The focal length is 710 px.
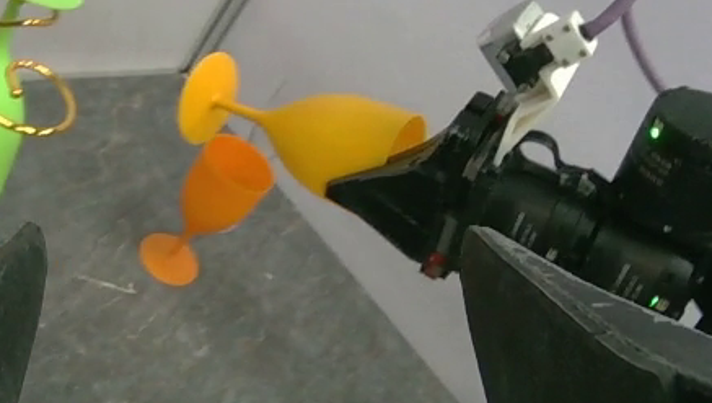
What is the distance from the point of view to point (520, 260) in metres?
0.126

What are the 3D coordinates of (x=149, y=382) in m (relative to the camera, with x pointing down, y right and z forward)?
(0.176, -0.203, 0.676)

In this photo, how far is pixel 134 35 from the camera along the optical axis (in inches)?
38.74

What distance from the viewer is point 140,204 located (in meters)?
0.834

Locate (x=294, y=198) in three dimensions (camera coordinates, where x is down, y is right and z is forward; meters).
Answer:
(-0.006, -0.097, 1.063)

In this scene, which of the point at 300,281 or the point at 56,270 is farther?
the point at 300,281

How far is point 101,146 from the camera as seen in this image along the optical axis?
861 millimetres

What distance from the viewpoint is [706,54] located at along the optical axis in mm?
784

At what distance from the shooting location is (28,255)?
130mm

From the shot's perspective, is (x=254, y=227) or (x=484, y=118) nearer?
(x=484, y=118)

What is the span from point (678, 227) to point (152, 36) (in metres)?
0.838

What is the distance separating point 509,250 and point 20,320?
0.299 ft

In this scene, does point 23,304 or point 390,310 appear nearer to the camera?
point 23,304

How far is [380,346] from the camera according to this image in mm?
940

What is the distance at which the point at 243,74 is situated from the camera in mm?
1105

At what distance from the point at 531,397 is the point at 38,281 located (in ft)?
0.311

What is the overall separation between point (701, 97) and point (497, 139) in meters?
0.097

